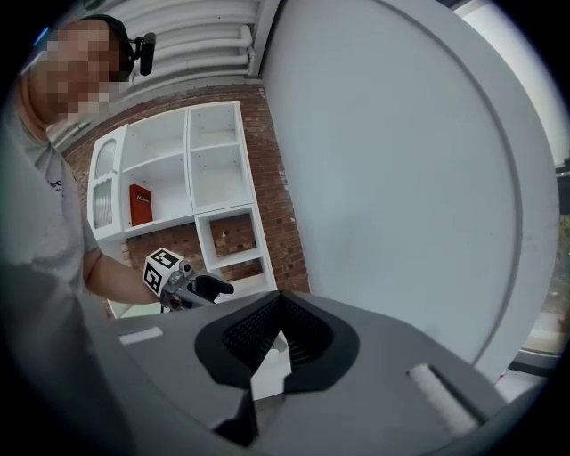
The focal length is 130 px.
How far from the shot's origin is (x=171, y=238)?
75.8 cm

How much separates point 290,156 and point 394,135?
0.69 meters

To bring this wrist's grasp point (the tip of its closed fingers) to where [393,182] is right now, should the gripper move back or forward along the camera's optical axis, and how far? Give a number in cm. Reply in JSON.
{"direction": "forward", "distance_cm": 20.3}

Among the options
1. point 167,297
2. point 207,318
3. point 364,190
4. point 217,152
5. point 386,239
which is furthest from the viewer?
point 217,152

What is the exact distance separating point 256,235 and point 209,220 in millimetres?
309

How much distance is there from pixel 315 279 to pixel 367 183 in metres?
0.74

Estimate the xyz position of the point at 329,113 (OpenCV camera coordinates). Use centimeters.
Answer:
(18.6, -46.1, 44.0)

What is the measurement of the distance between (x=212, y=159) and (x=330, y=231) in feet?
2.53

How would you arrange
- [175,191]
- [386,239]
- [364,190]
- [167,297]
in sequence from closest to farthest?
[167,297] < [386,239] < [364,190] < [175,191]

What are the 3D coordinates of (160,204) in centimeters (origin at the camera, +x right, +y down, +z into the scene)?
(-79.1, -14.1, 67.8)

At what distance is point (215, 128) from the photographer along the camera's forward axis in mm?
768

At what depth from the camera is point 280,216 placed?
3.294ft

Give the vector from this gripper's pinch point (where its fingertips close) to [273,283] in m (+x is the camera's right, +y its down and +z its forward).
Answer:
(-0.047, 0.241, 0.552)

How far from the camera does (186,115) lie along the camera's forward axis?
0.52 meters

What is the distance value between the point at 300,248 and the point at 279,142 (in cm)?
87.0

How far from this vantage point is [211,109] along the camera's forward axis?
587 mm

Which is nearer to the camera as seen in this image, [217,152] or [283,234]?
[217,152]

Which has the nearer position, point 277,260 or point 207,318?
point 207,318

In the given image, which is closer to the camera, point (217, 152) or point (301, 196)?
point (217, 152)

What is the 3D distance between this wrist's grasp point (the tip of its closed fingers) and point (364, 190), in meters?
0.45

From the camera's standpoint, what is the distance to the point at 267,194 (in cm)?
97.8

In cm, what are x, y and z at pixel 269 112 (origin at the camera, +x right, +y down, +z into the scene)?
(-13.4, -101.6, 99.0)

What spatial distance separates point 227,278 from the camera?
0.87 meters

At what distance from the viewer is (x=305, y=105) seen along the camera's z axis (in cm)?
55.7

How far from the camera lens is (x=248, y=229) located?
3.041ft

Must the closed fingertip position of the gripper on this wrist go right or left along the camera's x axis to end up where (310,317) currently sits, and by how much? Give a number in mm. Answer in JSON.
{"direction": "right", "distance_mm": 22}

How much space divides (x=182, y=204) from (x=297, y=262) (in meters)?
0.91
